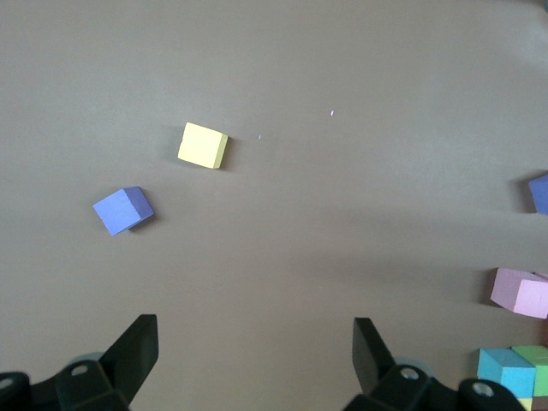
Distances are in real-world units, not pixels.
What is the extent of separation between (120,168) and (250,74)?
0.936ft

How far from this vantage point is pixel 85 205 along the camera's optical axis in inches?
23.64

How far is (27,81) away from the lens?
0.573 metres

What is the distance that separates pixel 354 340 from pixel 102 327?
62.7cm

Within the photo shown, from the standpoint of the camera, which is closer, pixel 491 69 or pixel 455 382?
pixel 491 69

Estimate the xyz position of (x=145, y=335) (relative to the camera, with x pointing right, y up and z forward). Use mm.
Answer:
(-54, -52, 137)

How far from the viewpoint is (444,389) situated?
4.19 inches

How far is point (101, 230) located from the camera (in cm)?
60.6

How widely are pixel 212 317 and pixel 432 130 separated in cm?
52.9

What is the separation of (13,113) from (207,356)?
564 mm

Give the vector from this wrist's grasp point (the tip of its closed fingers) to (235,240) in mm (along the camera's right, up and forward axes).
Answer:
(-64, 5, 445)

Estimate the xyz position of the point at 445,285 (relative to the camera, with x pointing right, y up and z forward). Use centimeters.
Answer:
(31.9, -14.4, 62.3)

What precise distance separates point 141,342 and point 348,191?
509 mm

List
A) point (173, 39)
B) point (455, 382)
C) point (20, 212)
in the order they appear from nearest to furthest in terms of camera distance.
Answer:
point (173, 39)
point (20, 212)
point (455, 382)

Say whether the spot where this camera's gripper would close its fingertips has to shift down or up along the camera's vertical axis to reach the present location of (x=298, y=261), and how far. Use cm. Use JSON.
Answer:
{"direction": "down", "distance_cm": 3.5}

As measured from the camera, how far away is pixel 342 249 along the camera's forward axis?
612 mm

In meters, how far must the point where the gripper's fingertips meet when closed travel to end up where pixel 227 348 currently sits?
0.521

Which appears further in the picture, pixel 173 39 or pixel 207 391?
pixel 207 391

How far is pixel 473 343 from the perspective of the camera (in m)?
0.639

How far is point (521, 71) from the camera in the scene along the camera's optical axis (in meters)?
0.575

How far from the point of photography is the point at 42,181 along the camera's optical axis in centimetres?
59.5

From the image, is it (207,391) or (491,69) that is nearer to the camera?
(491,69)

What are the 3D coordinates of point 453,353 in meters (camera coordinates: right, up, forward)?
(0.344, -0.281, 0.641)

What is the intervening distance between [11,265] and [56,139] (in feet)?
0.827

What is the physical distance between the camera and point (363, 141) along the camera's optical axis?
0.589 meters

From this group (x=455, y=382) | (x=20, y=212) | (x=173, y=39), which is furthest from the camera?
(x=455, y=382)

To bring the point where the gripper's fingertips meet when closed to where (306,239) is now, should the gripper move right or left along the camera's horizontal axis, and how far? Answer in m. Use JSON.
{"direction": "right", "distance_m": 0.066}
